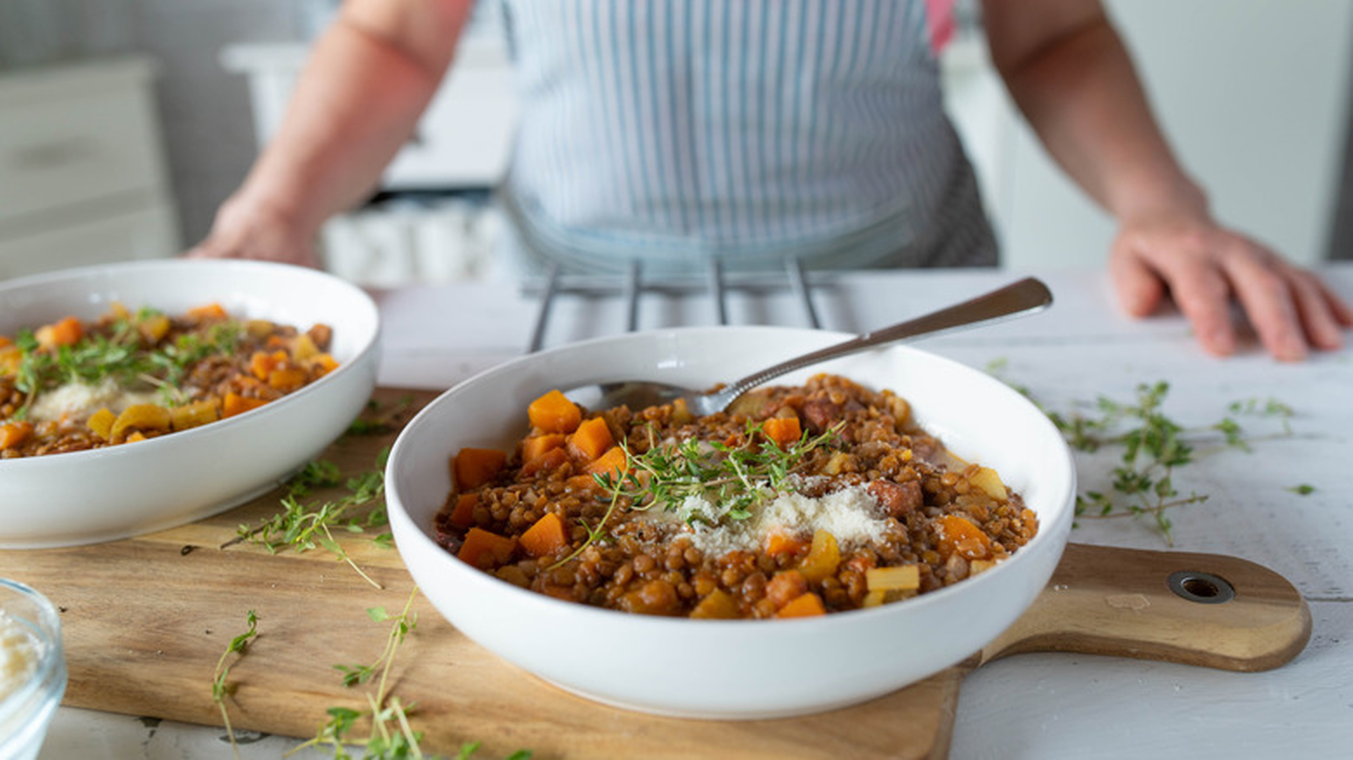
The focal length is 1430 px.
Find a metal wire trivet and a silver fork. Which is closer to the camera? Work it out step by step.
Metal wire trivet: at (668, 287), depth: about 76.4 cm
Silver fork: at (906, 330), depth: about 53.8 cm
Depths: 53.8 < 76.4
Answer: silver fork
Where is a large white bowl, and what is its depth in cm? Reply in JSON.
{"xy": [734, 646], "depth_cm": 37.1}
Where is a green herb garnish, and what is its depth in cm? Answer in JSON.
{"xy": [705, 478], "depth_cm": 46.0}
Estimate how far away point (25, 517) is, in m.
0.477
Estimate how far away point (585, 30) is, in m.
0.826
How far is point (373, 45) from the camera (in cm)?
85.7
